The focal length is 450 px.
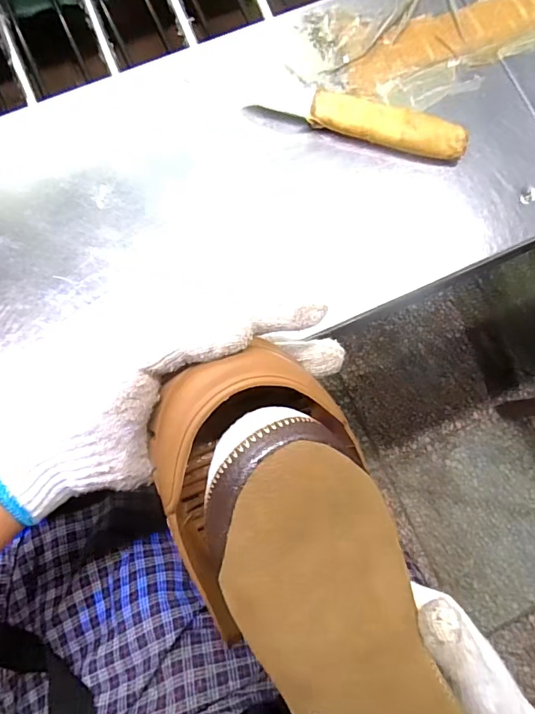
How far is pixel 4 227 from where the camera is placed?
12.12 inches

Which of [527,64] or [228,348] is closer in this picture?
[228,348]

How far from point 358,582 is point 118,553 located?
234 mm

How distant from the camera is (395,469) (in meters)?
0.985

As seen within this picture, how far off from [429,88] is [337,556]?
0.330m

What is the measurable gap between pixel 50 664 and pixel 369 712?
24.6 centimetres

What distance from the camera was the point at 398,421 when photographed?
101.2cm

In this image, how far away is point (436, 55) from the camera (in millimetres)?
336

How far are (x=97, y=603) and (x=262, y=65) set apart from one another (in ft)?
1.440

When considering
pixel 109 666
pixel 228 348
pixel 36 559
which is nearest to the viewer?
pixel 228 348

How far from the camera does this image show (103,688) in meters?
0.325

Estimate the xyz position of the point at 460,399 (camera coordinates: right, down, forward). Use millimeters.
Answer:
(438, 96, 1016)

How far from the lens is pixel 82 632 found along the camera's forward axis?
0.355 metres

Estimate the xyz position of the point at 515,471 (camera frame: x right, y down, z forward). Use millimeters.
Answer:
(548, 253, 991)

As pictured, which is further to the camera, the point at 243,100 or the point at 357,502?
the point at 243,100

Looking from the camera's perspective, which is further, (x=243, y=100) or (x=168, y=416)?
(x=243, y=100)

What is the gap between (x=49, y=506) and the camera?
0.778 feet

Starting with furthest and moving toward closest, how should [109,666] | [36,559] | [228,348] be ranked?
[36,559] > [109,666] > [228,348]

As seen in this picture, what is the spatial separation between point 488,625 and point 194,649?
0.867 meters

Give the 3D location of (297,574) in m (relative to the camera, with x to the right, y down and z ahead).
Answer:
(0.014, 0.100, 0.207)

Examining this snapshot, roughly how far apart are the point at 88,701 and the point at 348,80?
48.4cm

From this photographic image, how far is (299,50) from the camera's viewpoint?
33.7 cm

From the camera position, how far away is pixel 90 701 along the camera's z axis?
12.40 inches
